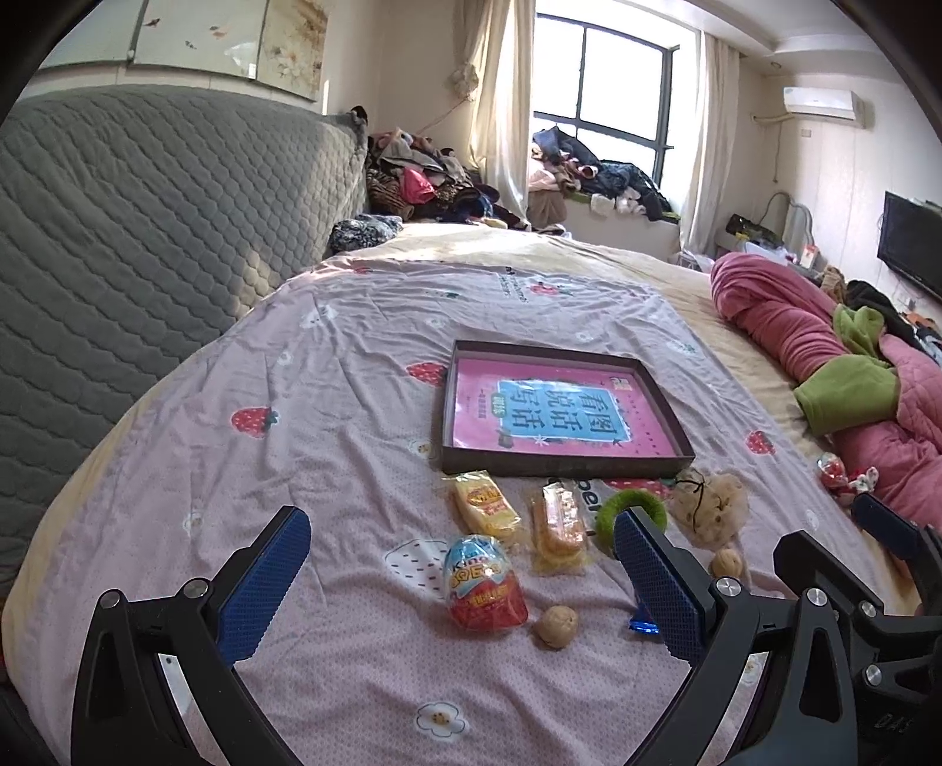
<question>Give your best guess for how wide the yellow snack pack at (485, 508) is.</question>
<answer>4.4 cm, roughly.</answer>
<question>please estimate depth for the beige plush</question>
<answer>29.4 cm from the camera.</answer>
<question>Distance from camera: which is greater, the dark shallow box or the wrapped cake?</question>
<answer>The dark shallow box is the more distant one.</answer>
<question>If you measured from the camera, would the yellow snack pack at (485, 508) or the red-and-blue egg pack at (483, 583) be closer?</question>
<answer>The nearer one is the red-and-blue egg pack.</answer>
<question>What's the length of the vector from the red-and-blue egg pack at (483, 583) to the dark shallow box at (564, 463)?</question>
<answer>The distance is about 18.2 cm.</answer>
